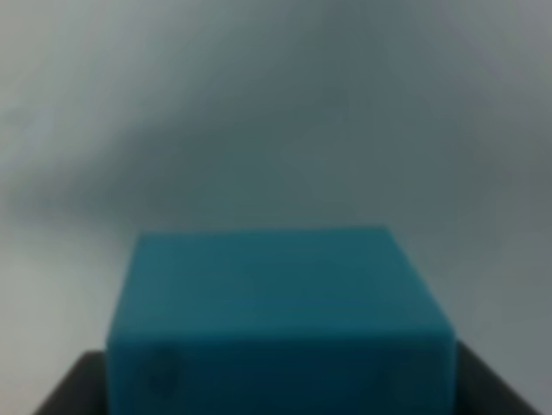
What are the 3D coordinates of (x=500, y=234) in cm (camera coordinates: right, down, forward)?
(4.9, 0.6, 19.0)

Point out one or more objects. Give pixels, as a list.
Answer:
- blue cube [279,365]

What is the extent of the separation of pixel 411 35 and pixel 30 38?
8.0cm

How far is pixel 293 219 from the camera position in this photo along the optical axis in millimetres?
186

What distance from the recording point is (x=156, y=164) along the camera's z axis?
0.182 m

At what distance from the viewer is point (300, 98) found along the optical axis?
18.1cm

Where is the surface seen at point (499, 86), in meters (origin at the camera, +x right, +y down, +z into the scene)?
(0.047, -0.026, 0.184)

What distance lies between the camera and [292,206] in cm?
18.6

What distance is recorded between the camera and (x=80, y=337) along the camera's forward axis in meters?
0.189

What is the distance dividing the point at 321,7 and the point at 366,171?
0.036 m

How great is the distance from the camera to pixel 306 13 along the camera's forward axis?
178 millimetres

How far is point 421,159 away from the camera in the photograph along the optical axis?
185 millimetres

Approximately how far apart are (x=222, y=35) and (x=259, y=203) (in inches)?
1.45

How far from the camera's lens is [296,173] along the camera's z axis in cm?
18.4

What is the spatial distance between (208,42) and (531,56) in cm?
6.8
